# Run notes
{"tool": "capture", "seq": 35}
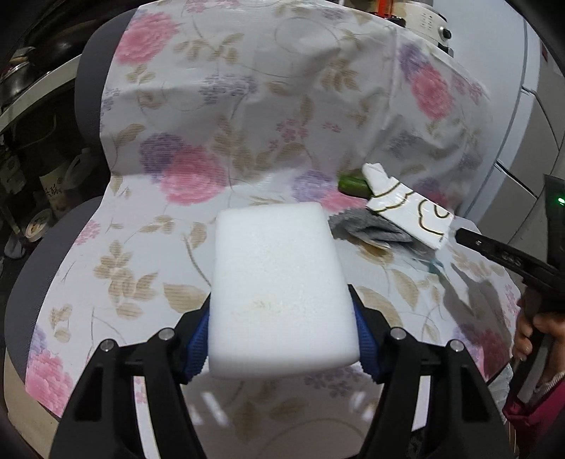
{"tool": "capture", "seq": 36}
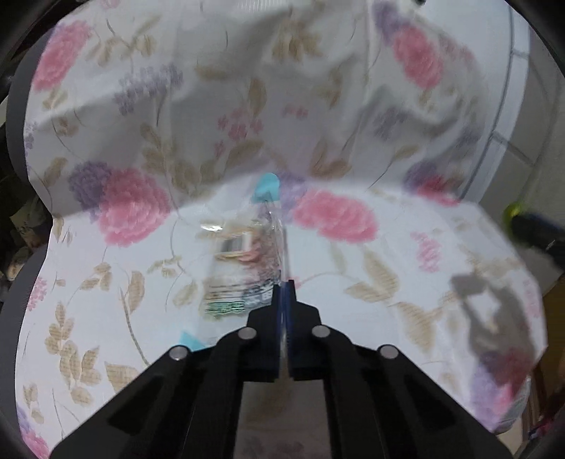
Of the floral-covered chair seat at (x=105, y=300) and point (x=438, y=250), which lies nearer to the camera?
the floral-covered chair seat at (x=105, y=300)
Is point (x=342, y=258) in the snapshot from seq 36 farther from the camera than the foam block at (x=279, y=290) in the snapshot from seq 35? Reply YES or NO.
YES
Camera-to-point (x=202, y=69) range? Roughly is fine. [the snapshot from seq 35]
209 millimeters
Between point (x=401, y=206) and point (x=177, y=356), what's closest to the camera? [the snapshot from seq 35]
point (x=177, y=356)
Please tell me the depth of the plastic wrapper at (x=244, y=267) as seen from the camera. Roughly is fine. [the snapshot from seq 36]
183 millimeters
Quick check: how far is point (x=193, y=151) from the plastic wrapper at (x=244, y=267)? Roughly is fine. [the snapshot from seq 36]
138 millimeters
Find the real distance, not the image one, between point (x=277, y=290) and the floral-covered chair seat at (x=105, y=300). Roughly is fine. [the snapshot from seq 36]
174 millimeters
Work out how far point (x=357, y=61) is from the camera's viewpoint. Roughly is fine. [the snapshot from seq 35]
232 millimeters
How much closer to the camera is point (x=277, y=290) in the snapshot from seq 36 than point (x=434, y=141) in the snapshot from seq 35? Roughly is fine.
197 millimeters
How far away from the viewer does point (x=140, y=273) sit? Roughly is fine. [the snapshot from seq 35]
193 millimeters
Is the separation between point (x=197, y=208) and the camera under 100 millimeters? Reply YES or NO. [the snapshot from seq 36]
NO
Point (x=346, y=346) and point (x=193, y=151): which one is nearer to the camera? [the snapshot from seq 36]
point (x=346, y=346)
